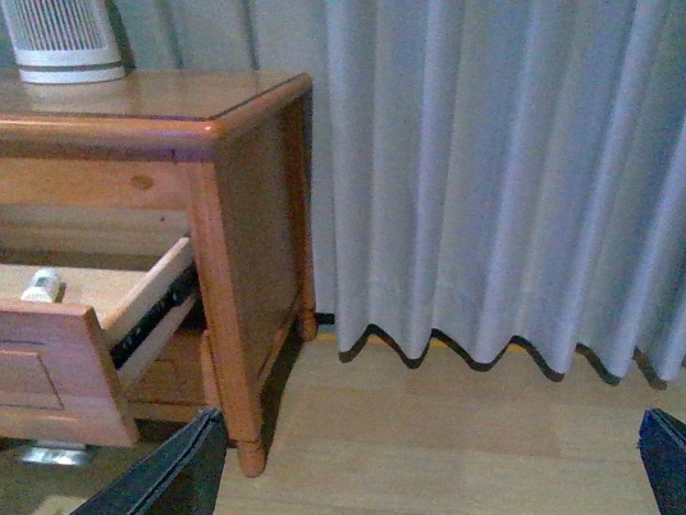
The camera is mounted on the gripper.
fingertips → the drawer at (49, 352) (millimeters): 393
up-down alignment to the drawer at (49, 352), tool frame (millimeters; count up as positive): -151
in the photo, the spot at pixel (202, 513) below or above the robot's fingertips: below
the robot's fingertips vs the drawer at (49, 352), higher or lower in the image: lower
